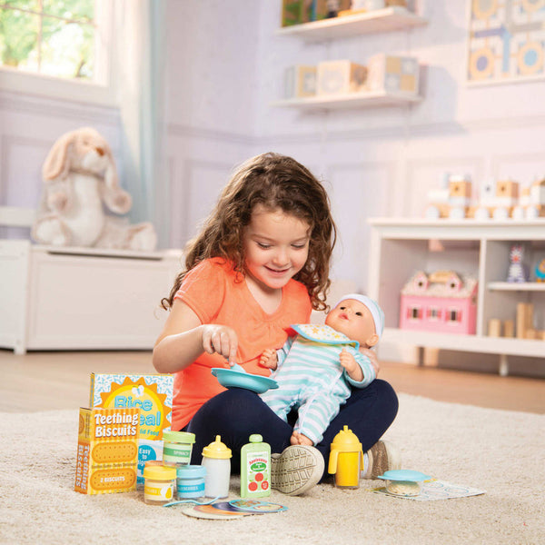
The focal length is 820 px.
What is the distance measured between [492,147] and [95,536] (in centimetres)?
306

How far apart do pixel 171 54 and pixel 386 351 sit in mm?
1917

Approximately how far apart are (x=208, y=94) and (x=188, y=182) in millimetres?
509

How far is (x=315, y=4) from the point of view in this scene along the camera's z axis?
161 inches

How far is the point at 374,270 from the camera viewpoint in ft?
11.9

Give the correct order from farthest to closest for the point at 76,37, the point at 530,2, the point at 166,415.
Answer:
1. the point at 76,37
2. the point at 530,2
3. the point at 166,415

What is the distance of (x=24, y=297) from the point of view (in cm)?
337

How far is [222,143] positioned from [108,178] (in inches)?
37.8

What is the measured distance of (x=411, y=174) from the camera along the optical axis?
393cm

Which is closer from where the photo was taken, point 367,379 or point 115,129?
point 367,379

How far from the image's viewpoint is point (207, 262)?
1378 millimetres

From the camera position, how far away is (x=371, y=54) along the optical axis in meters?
4.06

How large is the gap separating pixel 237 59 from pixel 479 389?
2.52 meters

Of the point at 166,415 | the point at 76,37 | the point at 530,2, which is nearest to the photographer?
the point at 166,415

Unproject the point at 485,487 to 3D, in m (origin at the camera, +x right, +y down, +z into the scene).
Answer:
(0.35, 0.35, 1.36)

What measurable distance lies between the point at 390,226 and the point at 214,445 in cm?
255

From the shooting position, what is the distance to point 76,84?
13.3 ft

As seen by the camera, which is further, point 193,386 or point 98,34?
point 98,34

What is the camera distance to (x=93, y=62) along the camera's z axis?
4.17 metres

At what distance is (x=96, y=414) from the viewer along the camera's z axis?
3.74 ft

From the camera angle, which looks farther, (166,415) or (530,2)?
(530,2)

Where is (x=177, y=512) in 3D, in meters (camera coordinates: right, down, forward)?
(-0.13, 0.32, 1.09)

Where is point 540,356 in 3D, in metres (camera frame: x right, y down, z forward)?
(1.05, 0.33, 3.21)
